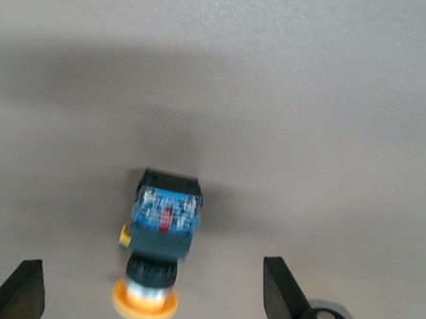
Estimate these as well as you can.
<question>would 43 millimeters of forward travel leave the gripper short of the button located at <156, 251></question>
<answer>no</answer>
